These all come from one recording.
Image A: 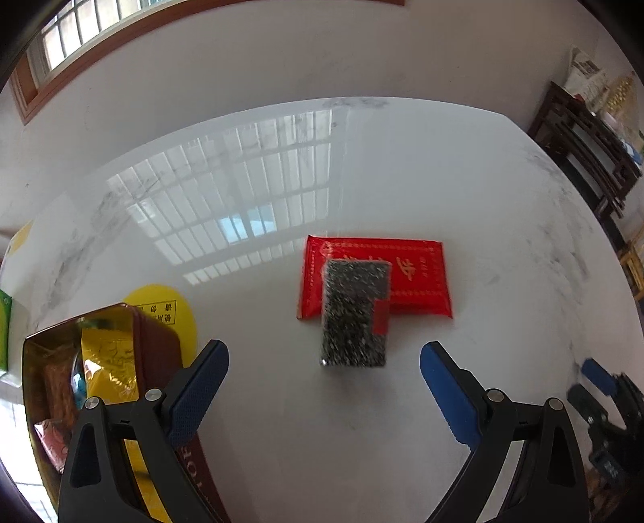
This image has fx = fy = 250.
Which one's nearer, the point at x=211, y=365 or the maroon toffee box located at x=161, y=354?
The point at x=211, y=365

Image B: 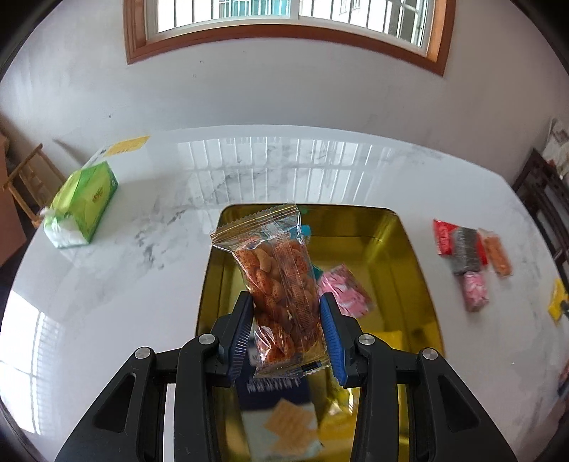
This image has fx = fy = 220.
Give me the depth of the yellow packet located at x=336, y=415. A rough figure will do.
12 centimeters

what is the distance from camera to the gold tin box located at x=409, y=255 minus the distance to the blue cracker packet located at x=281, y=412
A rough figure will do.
6 centimeters

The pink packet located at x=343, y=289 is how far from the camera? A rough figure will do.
17 centimeters

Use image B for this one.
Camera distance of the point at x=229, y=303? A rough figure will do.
19 centimeters

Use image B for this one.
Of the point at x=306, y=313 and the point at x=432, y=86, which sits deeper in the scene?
The point at x=432, y=86

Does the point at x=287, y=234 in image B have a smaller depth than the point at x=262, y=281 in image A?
Yes

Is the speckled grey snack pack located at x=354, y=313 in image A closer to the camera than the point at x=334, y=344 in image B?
No

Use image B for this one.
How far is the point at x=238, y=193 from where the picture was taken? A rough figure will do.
29 centimeters

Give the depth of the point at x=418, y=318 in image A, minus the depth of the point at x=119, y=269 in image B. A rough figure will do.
-4 centimeters

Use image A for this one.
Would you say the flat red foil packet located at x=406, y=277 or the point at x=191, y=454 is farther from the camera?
The flat red foil packet located at x=406, y=277

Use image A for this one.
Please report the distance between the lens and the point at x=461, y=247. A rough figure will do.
19 centimeters

